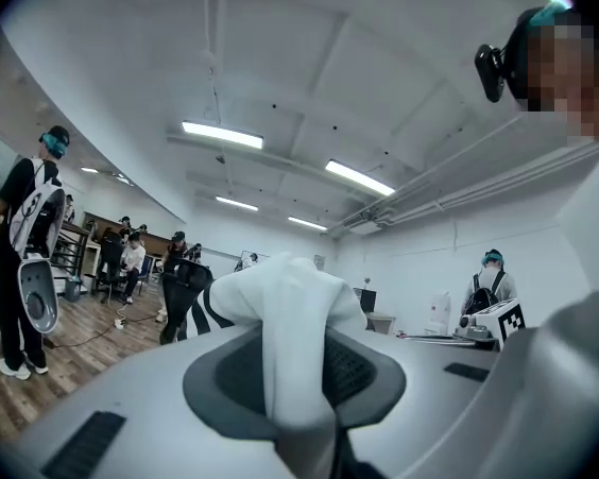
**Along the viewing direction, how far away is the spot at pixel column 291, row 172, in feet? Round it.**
Depth: 12 feet.

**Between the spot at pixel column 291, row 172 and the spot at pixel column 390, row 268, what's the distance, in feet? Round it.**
That's roughly 11 feet.

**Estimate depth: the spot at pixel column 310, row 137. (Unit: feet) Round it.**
9 feet from the camera.

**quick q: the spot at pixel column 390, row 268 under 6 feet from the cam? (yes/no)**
no

